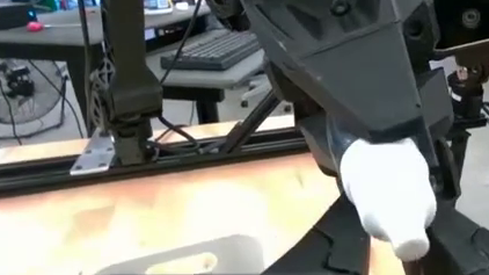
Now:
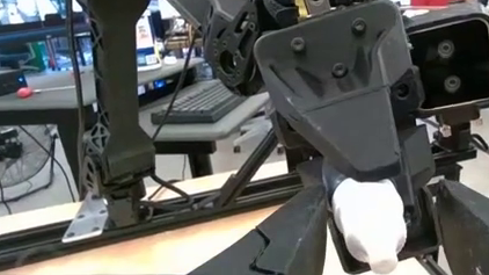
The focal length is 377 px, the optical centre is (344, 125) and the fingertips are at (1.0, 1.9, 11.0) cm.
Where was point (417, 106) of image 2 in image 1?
[432, 46]
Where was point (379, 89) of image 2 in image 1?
[390, 26]
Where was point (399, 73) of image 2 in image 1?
[411, 6]
